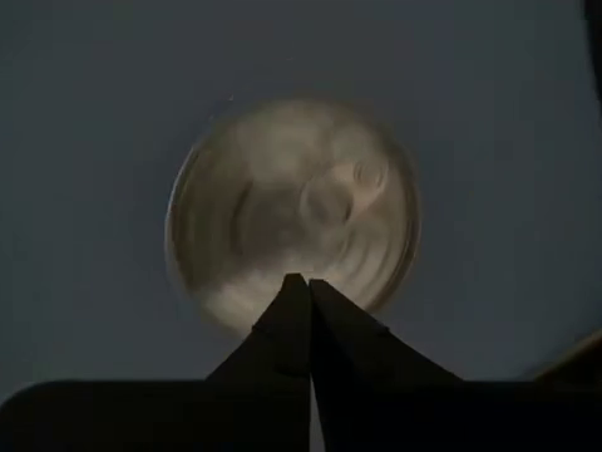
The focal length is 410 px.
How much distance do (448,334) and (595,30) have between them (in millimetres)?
152

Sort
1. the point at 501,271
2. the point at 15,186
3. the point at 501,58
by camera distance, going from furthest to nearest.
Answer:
the point at 501,271 → the point at 501,58 → the point at 15,186

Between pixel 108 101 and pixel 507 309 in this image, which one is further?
pixel 507 309

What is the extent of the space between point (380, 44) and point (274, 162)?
6.7cm

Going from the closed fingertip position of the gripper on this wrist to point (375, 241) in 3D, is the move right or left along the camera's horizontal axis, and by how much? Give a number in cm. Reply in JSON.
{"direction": "right", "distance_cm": 2.4}

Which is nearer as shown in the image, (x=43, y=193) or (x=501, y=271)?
(x=43, y=193)

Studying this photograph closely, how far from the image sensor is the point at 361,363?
0.065 m

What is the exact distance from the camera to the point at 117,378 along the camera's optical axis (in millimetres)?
162

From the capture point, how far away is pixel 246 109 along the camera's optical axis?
0.153 metres

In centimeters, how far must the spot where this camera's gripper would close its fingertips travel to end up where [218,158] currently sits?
6.7

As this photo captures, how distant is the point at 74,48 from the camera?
5.38 inches

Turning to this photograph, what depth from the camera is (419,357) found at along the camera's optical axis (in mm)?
68

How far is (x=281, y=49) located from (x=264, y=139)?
0.037 m

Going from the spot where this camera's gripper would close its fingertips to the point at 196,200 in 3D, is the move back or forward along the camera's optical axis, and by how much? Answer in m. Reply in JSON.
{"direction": "forward", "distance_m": 0.039}

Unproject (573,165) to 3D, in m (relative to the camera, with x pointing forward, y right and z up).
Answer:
(0.199, 0.128, 0.029)

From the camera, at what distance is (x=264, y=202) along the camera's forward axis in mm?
147

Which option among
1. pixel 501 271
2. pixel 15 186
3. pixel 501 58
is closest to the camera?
pixel 15 186

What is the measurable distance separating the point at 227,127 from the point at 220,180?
0.067ft

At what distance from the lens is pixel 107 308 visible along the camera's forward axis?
0.156 metres

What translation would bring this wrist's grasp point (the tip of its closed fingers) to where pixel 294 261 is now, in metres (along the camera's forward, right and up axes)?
(0.039, -0.006, 0.007)

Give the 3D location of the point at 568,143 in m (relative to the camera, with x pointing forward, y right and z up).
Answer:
(0.196, 0.124, 0.038)

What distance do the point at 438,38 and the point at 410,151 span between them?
0.047 metres

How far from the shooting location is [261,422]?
0.036m

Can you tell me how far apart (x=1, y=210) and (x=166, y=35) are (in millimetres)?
87

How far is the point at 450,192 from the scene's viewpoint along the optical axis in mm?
185

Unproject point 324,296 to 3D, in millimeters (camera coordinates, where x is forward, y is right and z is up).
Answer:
(93, 5, -16)
